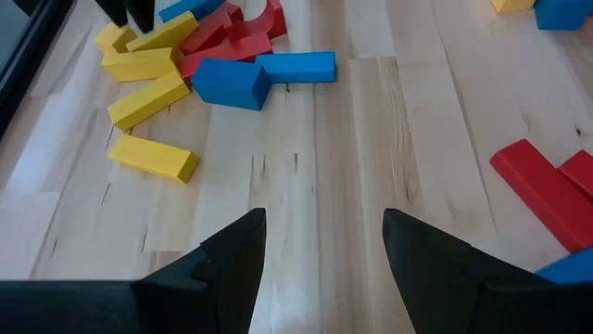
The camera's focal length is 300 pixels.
Which horizontal direction in the camera image points from the red block at column 562, row 209 toward the yellow block at column 141, row 105: right or left?
A. right
B. left
B
If you set aside whichever of the yellow block at column 141, row 105 and the red block at column 562, row 209 is farther from the camera, is the yellow block at column 141, row 105 what remains?
A. no
B. yes
A
Pushed sideways the long way to the frame's border, which border does the red block at column 562, row 209 hit, left or right?
A. left
B. right
A
To slide the yellow block at column 141, row 105 horizontally in the image until it touches the long blue block at column 291, row 68, which way does the yellow block at column 141, row 105 move, right or left?
A. left
B. right
B
Which of the yellow block at column 141, row 105 or the red block at column 562, row 209 could a straight wire from the camera reach only using the longer length?
A. the yellow block
B. the red block
A
